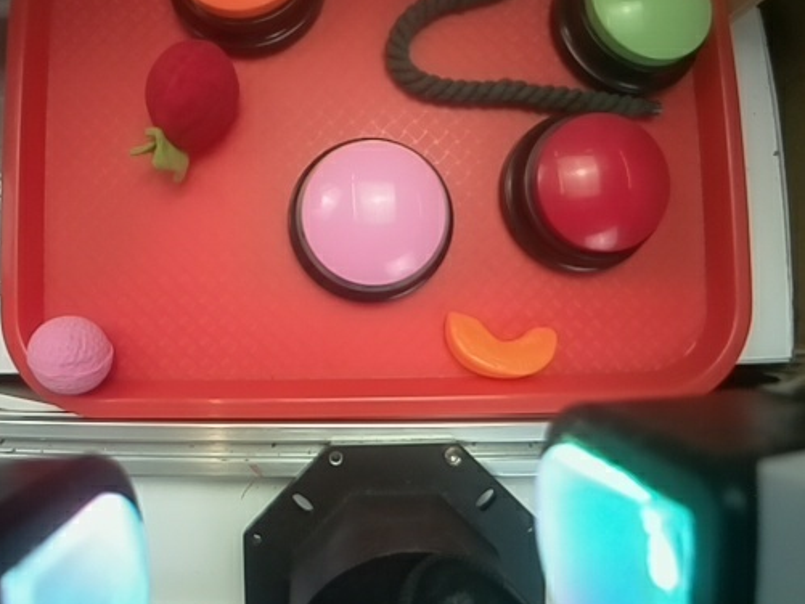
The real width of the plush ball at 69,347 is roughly 42 mm.
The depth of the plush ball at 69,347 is 262 mm.
